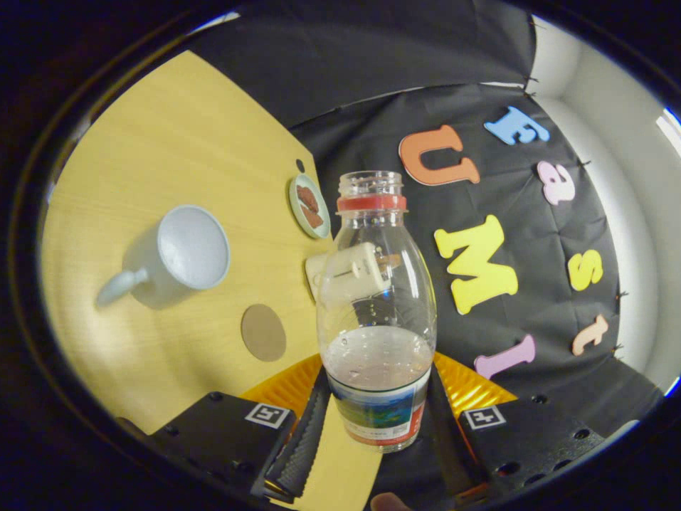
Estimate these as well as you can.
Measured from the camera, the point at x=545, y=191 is 27.9 inches away.
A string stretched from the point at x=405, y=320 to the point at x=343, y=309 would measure 1.1 inches.
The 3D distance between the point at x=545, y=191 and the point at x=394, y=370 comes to 45.4 inches.
